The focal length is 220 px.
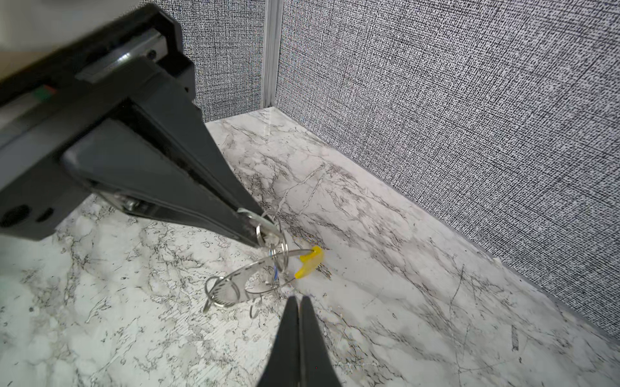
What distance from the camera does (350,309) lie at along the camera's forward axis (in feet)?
1.14

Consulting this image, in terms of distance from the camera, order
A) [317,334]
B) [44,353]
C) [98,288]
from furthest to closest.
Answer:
[98,288]
[44,353]
[317,334]

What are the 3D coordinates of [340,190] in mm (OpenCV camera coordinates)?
(100, 13, 545)

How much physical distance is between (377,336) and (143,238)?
0.41 metres

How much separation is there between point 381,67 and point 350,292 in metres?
0.49

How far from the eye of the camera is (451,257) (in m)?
0.46

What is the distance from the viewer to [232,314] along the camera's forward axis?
0.31m

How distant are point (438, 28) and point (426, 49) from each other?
38 millimetres

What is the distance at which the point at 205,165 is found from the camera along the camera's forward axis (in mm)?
96

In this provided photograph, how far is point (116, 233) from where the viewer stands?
1.210ft

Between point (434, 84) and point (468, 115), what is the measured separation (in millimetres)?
95

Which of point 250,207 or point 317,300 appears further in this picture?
point 317,300

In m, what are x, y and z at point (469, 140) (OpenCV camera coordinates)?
(0.367, -0.091, 0.473)

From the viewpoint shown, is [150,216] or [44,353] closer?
[150,216]

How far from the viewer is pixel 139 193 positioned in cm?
8.1

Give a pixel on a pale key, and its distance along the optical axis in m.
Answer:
[249,217], 0.106 m

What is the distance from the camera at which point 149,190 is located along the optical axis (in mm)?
82

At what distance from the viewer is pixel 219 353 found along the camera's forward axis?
280 millimetres
